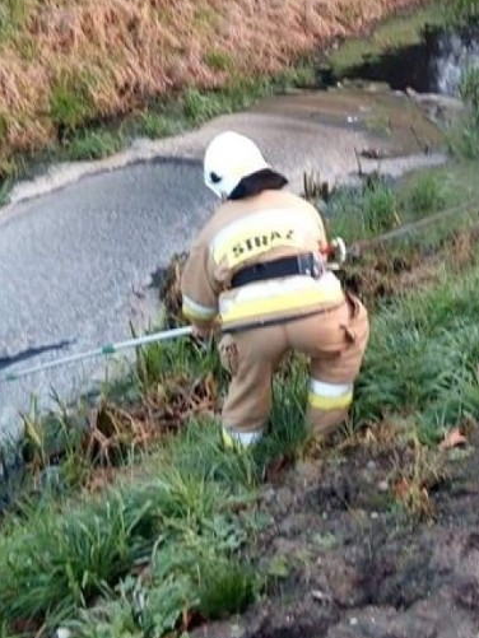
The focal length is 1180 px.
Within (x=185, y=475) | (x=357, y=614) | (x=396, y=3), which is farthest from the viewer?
(x=396, y=3)

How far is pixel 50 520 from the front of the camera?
489 centimetres

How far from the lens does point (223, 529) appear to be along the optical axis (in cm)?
419

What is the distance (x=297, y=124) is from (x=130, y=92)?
1.67 meters

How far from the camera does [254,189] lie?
16.6 ft

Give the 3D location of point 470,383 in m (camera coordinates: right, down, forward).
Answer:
(0.96, 0.27, 4.95)

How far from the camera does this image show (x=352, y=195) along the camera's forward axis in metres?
9.40

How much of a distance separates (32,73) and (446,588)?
8330mm

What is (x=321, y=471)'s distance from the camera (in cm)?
468

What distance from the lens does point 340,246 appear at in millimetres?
5557

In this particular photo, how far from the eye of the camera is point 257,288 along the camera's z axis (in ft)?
16.7

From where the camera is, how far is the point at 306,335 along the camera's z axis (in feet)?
16.7

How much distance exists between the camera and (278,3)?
42.9 feet

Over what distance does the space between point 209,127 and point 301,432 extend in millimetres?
6056

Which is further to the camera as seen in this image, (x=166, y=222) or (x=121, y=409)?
(x=166, y=222)

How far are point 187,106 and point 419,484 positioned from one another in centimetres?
759

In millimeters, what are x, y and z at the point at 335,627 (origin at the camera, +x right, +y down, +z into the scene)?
(276, 886, 3430)

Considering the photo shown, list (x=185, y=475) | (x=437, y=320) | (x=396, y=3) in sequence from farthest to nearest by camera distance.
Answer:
(x=396, y=3) → (x=437, y=320) → (x=185, y=475)

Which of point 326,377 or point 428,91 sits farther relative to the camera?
point 428,91

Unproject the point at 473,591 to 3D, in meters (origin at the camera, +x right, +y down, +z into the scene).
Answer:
(0.66, 0.77, 3.37)

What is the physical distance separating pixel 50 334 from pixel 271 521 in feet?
12.5

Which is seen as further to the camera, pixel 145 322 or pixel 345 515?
pixel 145 322

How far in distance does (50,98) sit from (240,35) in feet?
8.47
